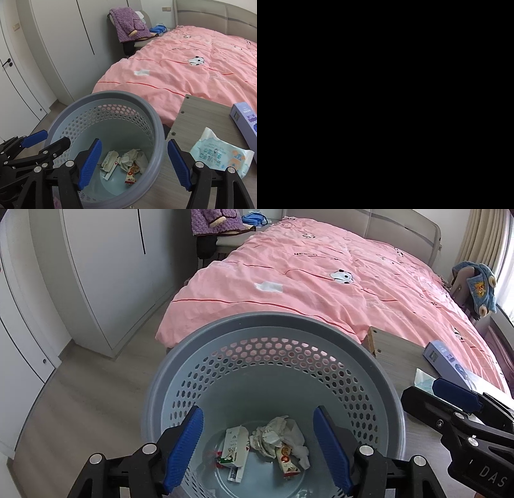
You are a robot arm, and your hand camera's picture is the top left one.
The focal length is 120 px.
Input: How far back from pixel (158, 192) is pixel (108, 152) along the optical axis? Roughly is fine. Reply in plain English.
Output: It's 282 mm deeper.
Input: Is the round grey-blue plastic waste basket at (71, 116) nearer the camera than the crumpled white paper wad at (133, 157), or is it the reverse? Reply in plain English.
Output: Looks like the round grey-blue plastic waste basket.
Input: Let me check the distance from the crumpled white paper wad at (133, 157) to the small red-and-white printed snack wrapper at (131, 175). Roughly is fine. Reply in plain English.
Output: Straight line: 62 mm.
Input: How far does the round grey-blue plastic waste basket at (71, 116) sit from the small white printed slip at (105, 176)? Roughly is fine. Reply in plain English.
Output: Close to 243 mm.
